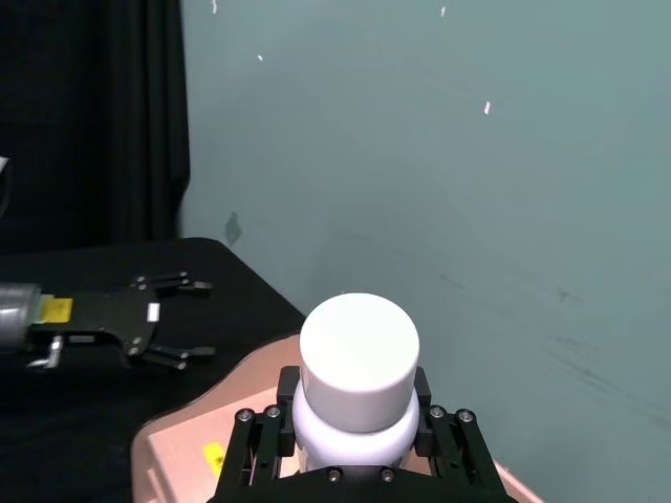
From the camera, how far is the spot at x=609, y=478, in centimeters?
36.1 centimeters.
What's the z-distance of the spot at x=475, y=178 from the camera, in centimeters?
42.2 centimeters.
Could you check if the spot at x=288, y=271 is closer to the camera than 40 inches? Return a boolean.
True
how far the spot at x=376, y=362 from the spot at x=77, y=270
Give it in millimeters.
717 millimeters.
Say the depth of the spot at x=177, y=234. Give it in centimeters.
108.7 centimeters.
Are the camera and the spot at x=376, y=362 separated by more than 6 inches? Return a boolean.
False
